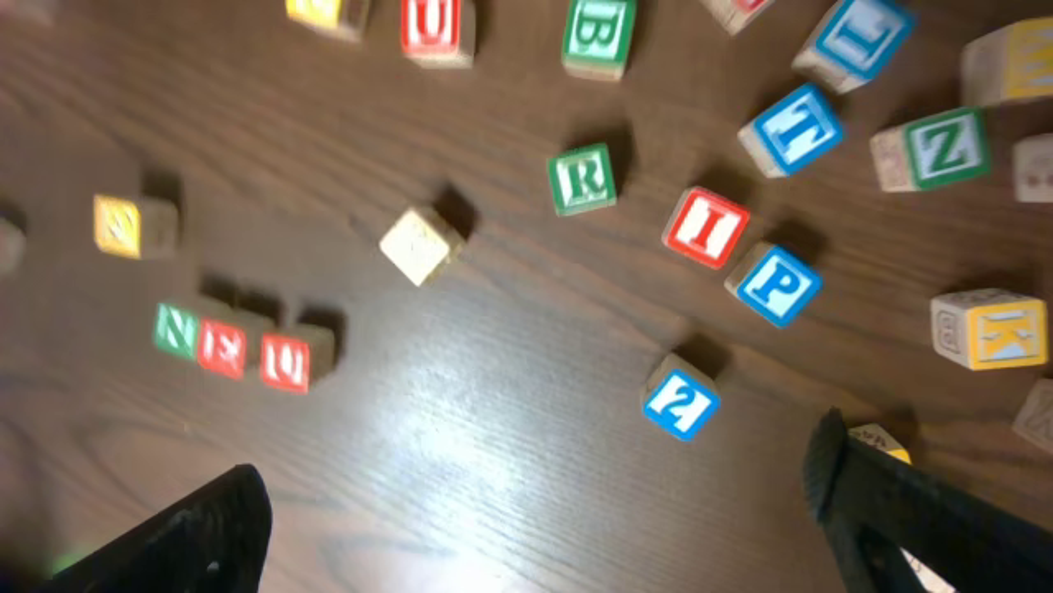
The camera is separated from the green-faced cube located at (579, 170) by 263 millimeters.
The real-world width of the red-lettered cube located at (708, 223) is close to 32 millimeters.
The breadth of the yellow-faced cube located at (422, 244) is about 34 millimeters.
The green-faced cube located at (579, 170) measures 30 millimeters across.
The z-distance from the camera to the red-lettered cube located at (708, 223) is 255 millimeters.
